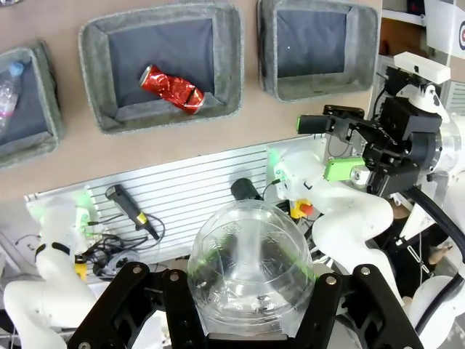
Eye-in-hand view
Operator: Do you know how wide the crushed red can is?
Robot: 4.9 cm
